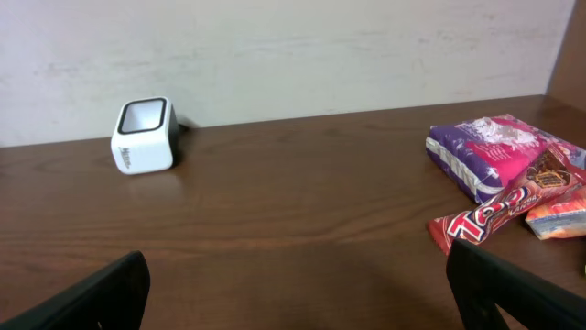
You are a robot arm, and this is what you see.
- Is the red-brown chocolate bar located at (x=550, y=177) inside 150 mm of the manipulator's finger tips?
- Nope.
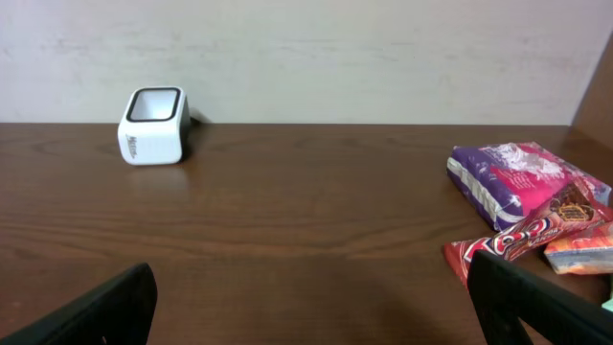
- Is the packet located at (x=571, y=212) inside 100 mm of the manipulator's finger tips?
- Nope.
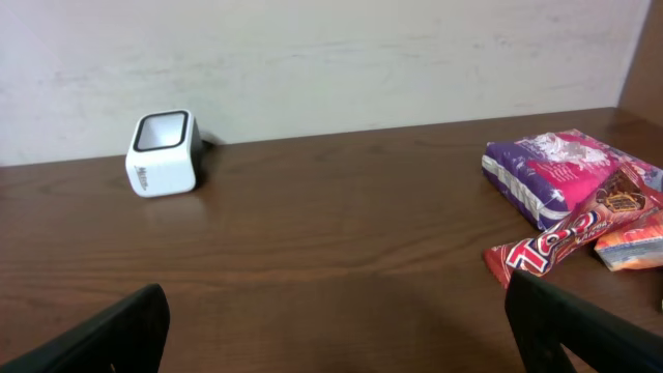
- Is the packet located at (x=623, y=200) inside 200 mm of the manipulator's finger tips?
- Nope.
